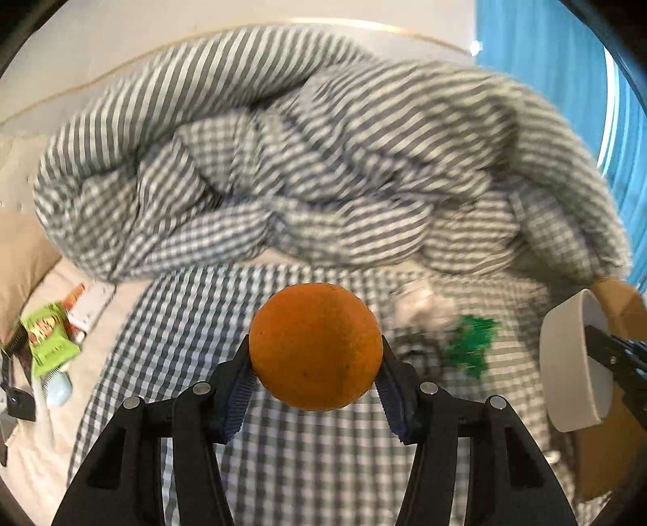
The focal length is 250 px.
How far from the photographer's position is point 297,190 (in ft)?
1.156

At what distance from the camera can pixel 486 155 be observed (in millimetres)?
266

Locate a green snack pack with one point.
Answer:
[47,338]

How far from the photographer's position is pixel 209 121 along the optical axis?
0.286 m

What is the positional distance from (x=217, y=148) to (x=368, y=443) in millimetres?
421

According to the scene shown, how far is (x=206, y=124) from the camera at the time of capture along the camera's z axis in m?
0.285

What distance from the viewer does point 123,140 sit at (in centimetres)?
21.0

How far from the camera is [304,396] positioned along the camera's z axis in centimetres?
8.7

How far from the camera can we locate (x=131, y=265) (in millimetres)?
335

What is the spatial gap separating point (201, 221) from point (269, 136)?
166mm

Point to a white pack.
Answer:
(91, 302)

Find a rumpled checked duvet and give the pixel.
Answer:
(307, 170)

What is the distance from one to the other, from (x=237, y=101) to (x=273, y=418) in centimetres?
42.0

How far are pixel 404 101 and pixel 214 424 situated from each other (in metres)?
0.339

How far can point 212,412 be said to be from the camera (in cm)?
6.6

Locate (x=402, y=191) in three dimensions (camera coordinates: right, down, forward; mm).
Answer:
(128, -123, 331)

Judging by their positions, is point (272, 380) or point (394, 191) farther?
point (394, 191)

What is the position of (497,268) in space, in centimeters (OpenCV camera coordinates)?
(32.4, -1.6, 35.5)

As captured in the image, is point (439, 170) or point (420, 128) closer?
point (420, 128)

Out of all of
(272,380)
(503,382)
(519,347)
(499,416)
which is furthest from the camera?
(519,347)
